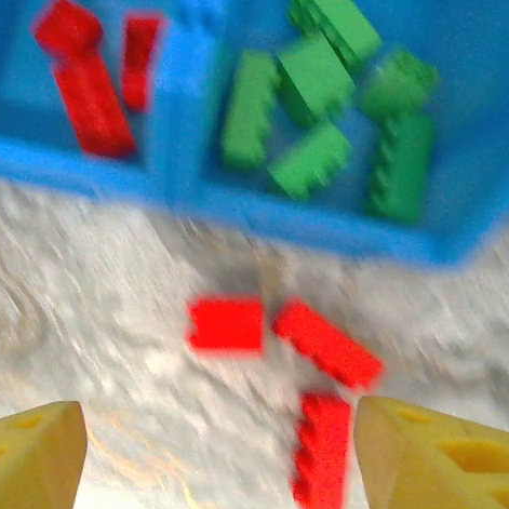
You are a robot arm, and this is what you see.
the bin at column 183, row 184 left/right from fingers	0.7 inches to the left.
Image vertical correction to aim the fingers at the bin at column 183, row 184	Up.
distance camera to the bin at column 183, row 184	8.1 inches.
